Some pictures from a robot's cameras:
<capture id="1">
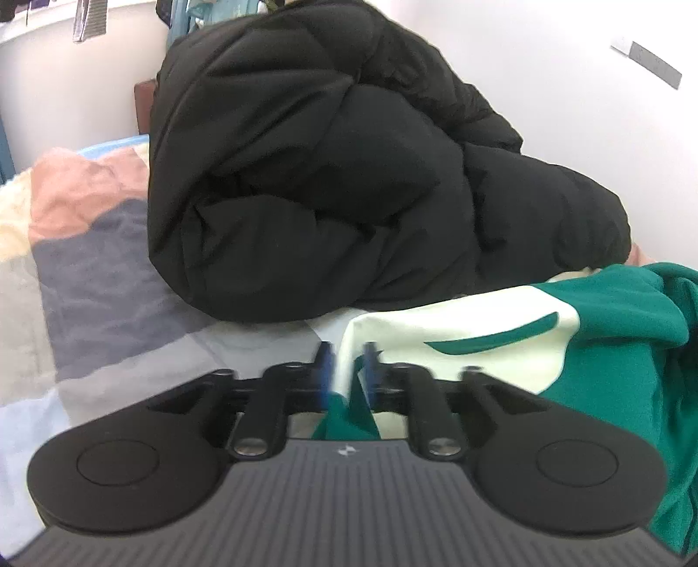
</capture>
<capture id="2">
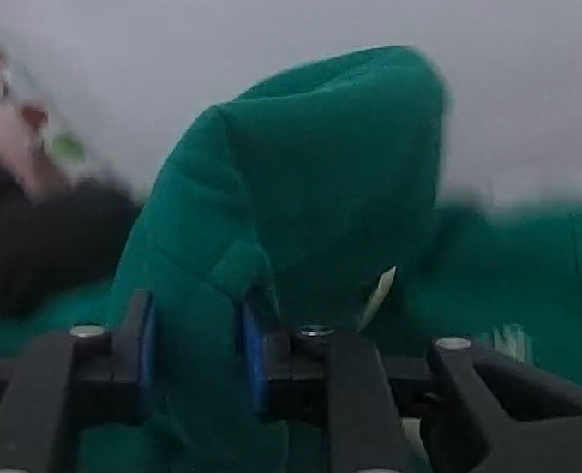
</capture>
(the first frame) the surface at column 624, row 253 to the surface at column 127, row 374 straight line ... 57.6 cm
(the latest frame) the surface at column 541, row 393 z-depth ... 8.3 cm
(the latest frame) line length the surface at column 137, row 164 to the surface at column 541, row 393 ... 192.4 cm
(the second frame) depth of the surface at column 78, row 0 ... 171.4 cm
